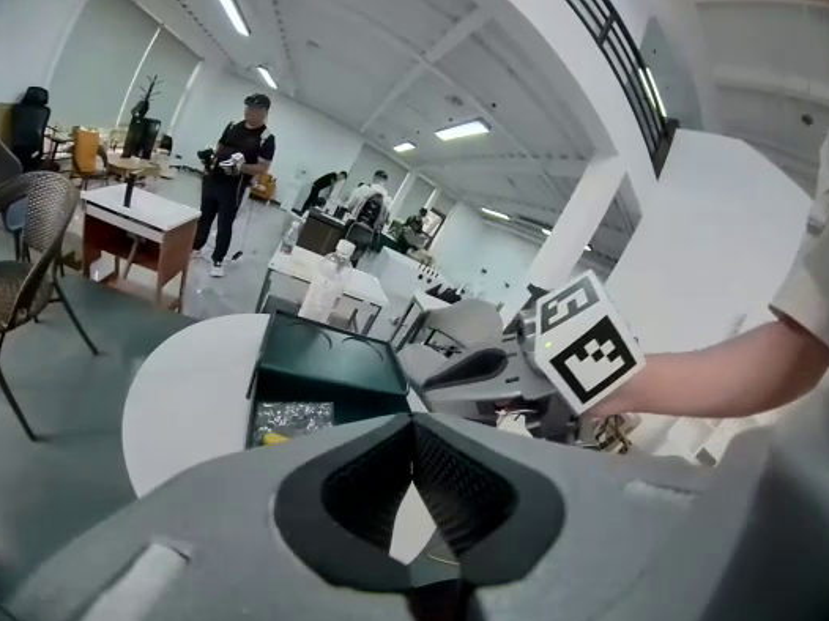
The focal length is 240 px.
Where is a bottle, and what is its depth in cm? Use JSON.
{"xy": [327, 289], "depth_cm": 41.6}
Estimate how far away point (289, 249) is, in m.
1.115
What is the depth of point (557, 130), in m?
1.975
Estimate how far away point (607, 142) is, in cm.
140.1
